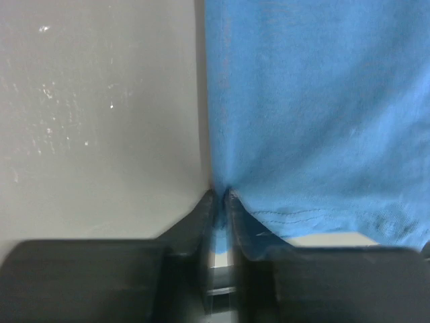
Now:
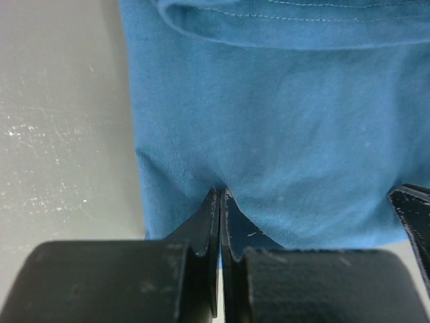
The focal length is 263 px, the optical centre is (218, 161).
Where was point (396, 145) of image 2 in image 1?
out of view
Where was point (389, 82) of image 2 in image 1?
out of view
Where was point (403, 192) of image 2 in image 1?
out of view
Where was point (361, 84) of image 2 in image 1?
out of view
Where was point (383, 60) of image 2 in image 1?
out of view
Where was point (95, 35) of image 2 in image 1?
out of view
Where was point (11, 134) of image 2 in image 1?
out of view
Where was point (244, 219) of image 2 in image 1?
on the gripper
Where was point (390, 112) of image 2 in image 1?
out of view
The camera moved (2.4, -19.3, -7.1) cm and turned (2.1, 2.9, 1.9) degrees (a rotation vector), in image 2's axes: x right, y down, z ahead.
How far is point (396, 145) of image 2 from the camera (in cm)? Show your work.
In image 1: out of view, so can't triangulate
Estimated depth ≈ 15.6 cm
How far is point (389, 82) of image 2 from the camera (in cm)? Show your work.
In image 1: out of view, so can't triangulate
Estimated depth ≈ 14.2 cm
